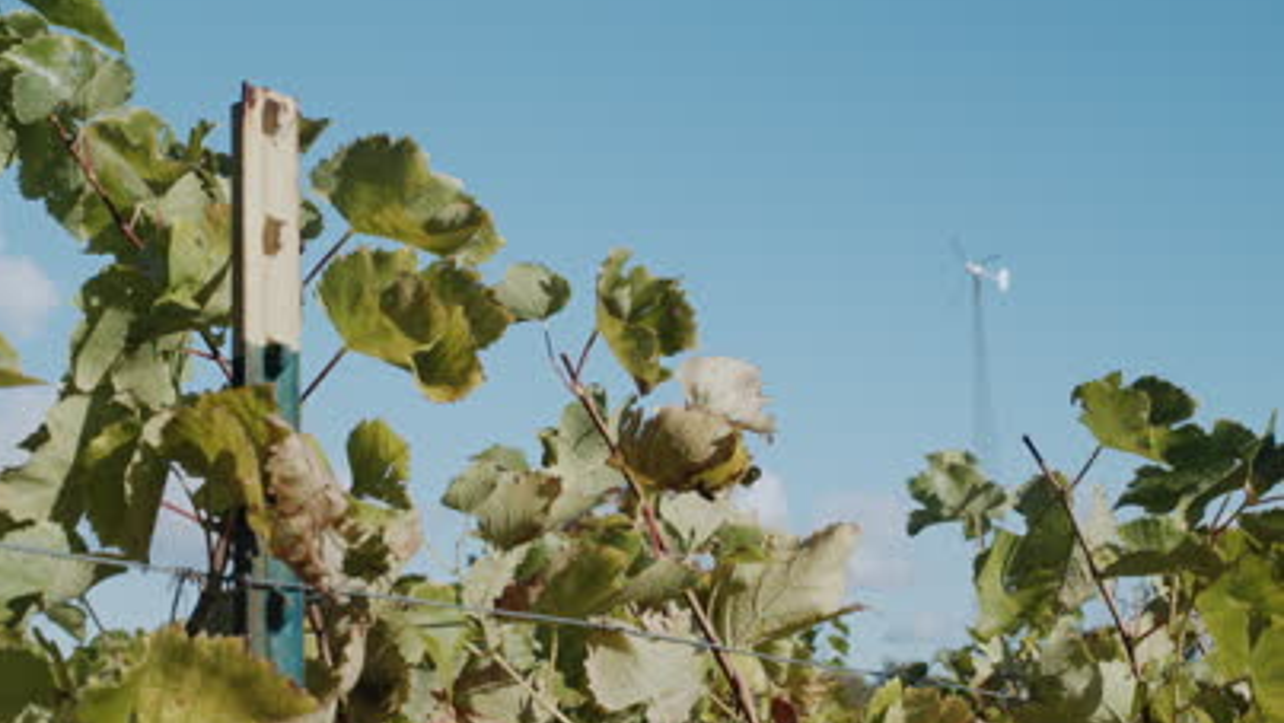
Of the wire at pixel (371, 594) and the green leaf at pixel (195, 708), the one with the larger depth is the wire.
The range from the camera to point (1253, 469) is 2.57 m.
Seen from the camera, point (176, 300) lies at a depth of 1.91 m.
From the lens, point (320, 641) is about 1.89 m away.
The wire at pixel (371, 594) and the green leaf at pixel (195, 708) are 0.28 m apart.
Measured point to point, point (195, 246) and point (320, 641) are 0.29 m apart.
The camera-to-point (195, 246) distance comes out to 1.95 m.
